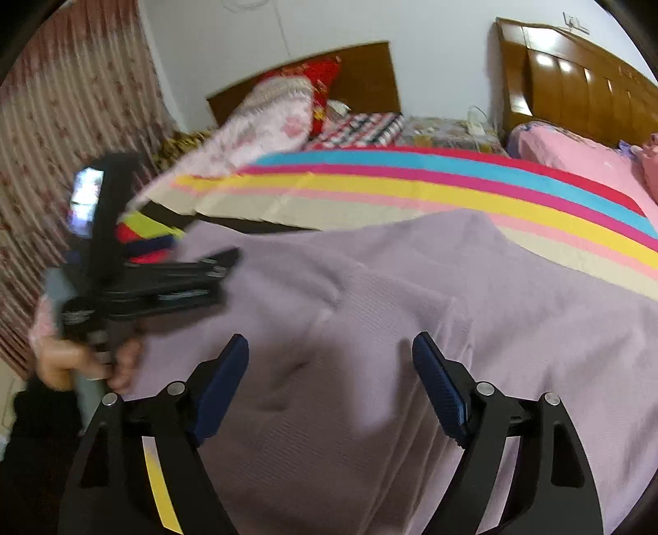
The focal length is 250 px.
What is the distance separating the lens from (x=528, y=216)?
22.4 centimetres

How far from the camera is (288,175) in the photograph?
406 millimetres

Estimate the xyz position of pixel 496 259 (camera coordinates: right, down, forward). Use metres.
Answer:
(0.131, -0.010, 0.171)

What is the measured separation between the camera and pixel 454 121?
3.617 ft

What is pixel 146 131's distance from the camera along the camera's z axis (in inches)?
59.77

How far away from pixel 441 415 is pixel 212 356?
15.1cm

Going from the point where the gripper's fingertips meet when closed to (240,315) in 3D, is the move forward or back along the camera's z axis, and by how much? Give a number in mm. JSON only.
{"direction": "forward", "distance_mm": 46}

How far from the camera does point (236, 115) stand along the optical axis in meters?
1.244

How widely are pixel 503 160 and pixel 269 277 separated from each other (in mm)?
413

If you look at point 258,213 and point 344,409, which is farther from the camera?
point 258,213

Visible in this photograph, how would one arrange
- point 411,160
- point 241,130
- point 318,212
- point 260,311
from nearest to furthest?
1. point 260,311
2. point 318,212
3. point 411,160
4. point 241,130

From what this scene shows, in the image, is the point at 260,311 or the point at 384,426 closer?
the point at 384,426

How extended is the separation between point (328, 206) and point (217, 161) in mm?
1196

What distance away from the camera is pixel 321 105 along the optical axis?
43.21 inches

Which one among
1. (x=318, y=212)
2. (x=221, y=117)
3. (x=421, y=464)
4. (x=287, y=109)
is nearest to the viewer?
(x=421, y=464)

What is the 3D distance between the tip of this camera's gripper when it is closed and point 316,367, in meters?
0.018

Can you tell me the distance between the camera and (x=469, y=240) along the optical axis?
185 millimetres

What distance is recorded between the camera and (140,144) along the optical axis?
1504 millimetres

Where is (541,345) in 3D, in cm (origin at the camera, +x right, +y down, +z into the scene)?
(13.6, 4.8, 11.7)

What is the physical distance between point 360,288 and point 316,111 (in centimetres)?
123.2

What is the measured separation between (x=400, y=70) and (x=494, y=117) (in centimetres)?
59.7

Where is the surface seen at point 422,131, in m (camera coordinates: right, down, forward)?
(0.444, -0.691, 1.051)

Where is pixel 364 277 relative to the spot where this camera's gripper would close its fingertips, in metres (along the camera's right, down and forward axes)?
(0.019, -0.033, 0.026)

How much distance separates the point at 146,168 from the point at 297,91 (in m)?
1.558

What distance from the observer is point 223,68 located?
1348 millimetres

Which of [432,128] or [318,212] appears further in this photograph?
[432,128]

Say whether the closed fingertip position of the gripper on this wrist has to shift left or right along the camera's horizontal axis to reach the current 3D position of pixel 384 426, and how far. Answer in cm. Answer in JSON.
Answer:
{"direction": "right", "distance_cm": 2.5}
